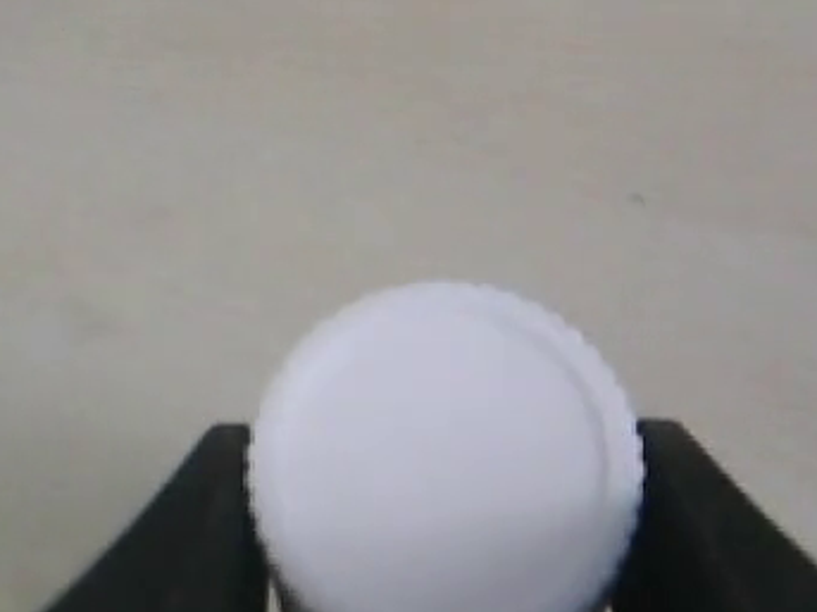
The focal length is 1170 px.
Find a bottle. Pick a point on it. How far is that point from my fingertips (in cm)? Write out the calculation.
Where the fingertips would meet: at (441, 507), depth ≈ 12.0 cm
Bottle: at (446, 496), depth ≈ 9.6 cm
Ahead = object depth - fingertip depth = 9.6 - 12.0 = -2.4 cm
Right of the fingertips ≈ 0.1 cm
Down from the fingertips ≈ -0.7 cm
Total distance = sqrt(ahead^2 + right^2 + down^2) = sqrt((-2.4)^2 + 0.1^2 + (-0.7)^2) = 2.5 cm
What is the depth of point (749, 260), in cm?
21.8
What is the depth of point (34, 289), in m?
0.27
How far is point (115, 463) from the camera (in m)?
0.24
